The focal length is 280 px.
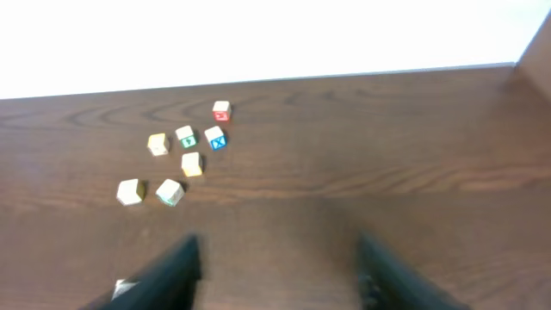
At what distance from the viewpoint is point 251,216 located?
18.10 inches

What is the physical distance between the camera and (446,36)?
61.4 cm

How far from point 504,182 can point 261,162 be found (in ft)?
1.36

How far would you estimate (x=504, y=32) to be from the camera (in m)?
0.61

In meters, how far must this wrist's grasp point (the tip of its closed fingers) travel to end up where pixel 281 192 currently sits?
0.39

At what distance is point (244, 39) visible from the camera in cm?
61.8

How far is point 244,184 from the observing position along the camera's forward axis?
1.647 feet

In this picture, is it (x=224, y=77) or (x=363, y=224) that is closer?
(x=363, y=224)

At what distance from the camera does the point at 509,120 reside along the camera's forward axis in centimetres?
54.9

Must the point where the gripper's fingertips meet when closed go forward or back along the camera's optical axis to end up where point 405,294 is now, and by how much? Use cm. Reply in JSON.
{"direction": "back", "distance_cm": 3.7}

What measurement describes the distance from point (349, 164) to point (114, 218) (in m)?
0.42

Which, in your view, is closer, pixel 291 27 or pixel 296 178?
pixel 296 178

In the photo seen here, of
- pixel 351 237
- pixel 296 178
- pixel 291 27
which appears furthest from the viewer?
pixel 291 27

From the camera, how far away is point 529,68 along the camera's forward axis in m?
0.63

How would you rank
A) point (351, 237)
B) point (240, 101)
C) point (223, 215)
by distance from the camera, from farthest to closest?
point (240, 101) → point (223, 215) → point (351, 237)

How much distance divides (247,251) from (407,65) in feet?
1.86

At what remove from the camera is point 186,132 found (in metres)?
0.56

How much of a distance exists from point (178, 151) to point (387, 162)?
406 mm

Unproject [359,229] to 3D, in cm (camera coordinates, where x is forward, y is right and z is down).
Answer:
(43.0, 13.4, 11.7)

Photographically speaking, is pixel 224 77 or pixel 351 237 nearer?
pixel 351 237

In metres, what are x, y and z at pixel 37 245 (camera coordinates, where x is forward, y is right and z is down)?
(0.456, -0.388, 0.152)

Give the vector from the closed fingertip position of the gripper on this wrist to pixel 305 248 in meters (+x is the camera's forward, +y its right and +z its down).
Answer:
(0.323, 0.049, 0.107)

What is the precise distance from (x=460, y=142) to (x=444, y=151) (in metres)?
0.04

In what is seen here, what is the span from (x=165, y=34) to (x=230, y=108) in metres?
0.22

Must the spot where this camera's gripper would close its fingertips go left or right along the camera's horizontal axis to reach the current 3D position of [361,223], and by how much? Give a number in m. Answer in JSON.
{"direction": "right", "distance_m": 0.138}

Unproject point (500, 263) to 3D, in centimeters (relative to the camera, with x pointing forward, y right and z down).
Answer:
(38.0, 31.3, 15.2)

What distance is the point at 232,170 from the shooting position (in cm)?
52.5
